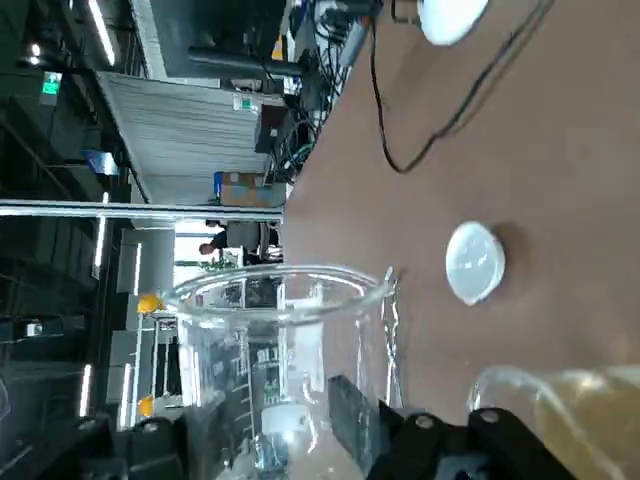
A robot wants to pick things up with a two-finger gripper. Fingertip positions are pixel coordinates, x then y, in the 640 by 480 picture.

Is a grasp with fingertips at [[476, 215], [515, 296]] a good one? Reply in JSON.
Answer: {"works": true}

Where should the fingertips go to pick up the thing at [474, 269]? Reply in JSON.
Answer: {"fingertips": [[486, 315], [487, 212]]}

